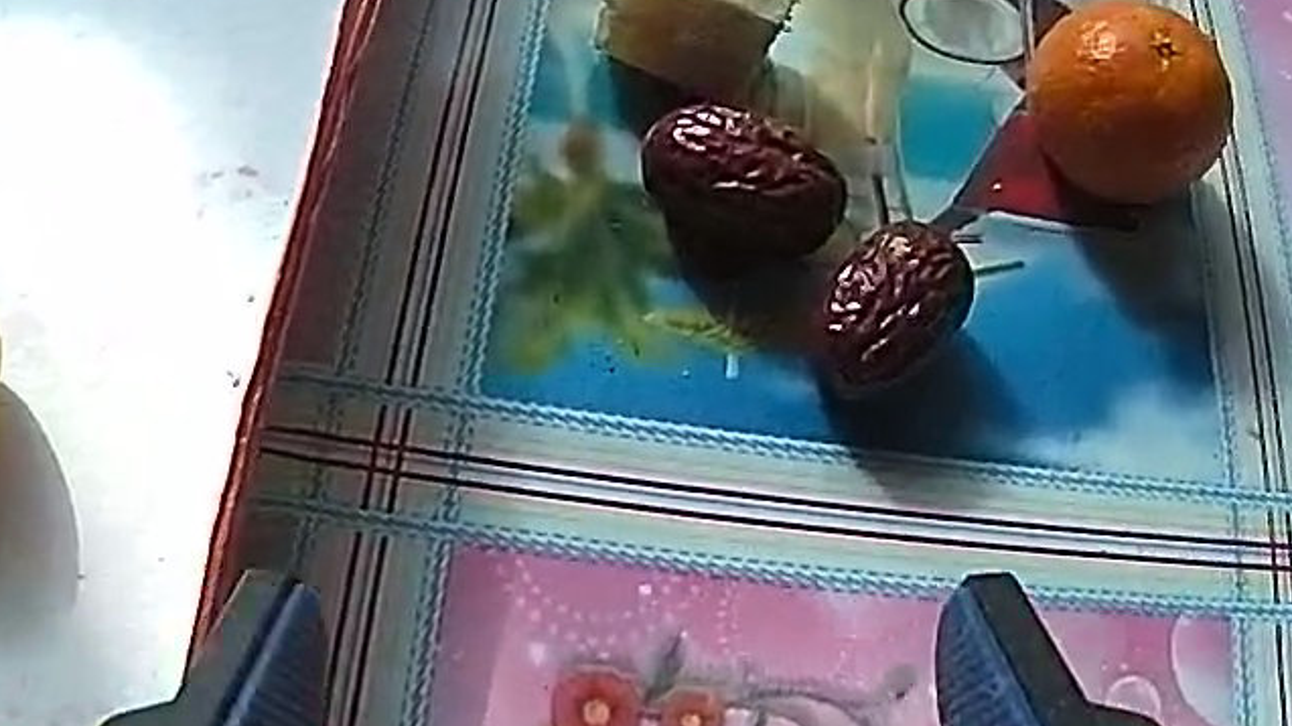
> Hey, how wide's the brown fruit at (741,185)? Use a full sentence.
The true width of the brown fruit at (741,185) is 3cm.
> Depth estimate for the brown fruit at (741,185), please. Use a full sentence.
Along the camera's viewing axis, the brown fruit at (741,185) is 19cm out.
